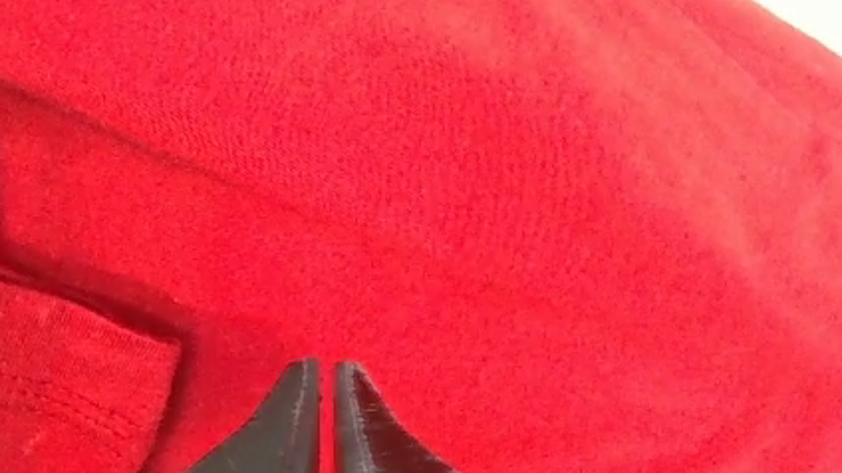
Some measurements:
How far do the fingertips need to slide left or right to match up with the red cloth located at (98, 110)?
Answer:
left 4.0 centimeters
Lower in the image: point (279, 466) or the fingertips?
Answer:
point (279, 466)
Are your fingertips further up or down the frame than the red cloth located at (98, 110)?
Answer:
down
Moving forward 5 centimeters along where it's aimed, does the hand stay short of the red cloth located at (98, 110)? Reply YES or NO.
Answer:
NO
